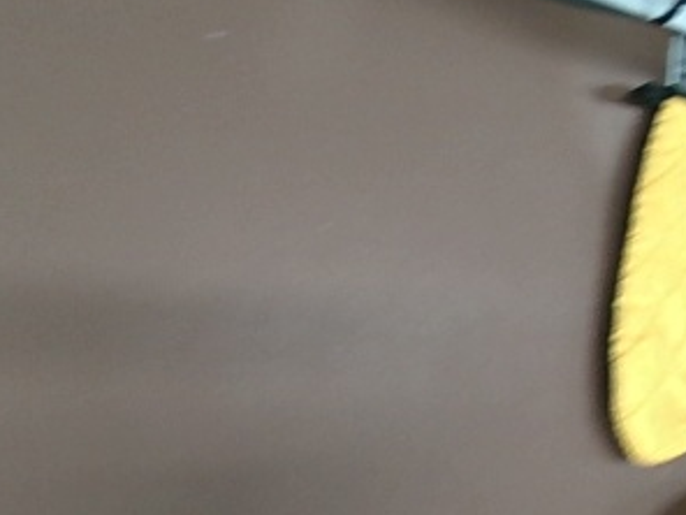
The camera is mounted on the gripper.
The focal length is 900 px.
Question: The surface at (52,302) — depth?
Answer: roughly 0.391 metres

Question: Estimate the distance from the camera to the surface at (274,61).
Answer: roughly 0.453 metres

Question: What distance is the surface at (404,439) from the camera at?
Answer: roughly 0.480 metres

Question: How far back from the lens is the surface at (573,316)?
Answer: roughly 0.547 metres

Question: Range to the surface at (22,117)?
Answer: roughly 0.390 metres

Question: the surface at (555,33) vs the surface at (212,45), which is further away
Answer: the surface at (555,33)

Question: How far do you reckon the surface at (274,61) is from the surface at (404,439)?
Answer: roughly 0.205 metres

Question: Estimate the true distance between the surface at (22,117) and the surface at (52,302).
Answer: roughly 0.079 metres

